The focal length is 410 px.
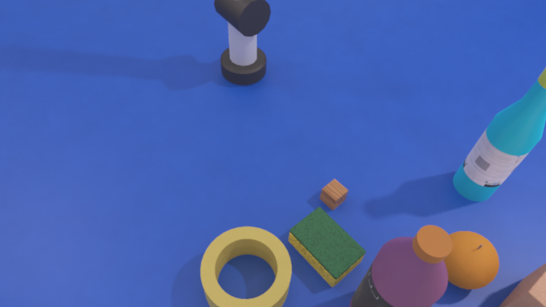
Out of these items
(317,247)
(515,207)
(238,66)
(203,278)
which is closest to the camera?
(203,278)

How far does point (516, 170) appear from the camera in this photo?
0.658m

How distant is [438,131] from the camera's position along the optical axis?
2.307 ft

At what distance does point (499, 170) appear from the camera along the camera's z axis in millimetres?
556

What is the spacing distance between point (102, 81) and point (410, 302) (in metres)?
0.637

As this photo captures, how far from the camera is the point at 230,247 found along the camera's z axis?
0.519 m

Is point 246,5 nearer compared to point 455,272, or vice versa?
point 455,272

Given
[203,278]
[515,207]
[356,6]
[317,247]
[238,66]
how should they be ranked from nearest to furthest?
[203,278] < [317,247] < [515,207] < [238,66] < [356,6]

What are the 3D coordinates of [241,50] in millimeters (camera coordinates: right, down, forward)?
(-56, -180, 709)

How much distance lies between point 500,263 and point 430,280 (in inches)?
10.32

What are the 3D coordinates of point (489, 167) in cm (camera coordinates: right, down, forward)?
(29.8, 1.9, 55.9)

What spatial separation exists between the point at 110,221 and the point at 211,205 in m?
0.143

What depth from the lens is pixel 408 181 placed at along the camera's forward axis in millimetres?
637

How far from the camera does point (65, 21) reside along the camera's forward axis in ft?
2.802

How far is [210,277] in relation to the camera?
48.3cm

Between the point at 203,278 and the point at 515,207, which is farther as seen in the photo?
the point at 515,207

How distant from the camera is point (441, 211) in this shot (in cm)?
60.5

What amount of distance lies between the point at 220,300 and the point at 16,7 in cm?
80.3

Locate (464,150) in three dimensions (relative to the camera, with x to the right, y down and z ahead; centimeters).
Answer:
(32.0, -0.6, 68.0)

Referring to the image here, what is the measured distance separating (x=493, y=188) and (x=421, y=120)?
177 millimetres

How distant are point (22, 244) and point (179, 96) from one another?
13.24 inches

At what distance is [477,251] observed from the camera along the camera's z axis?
1.625 feet

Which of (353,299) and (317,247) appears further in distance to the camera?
(317,247)
